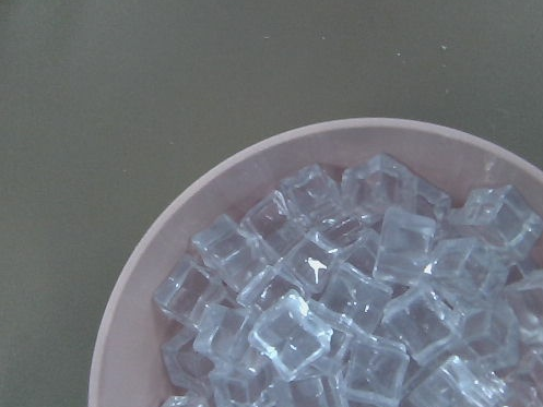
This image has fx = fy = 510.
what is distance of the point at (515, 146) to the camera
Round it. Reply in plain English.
The point at (515, 146) lies at roughly 0.28 m from the camera.

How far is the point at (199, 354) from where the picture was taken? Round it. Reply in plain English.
Along the camera's viewing axis, the point at (199, 354) is 0.22 m out.

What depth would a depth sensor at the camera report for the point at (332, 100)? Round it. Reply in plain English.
The depth at the point at (332, 100) is 0.29 m.

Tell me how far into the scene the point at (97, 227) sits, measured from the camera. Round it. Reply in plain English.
From where the picture was taken, the point at (97, 227) is about 0.28 m away.

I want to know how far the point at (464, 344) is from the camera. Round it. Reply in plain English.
Relative to the camera, the point at (464, 344) sits at a depth of 0.21 m.

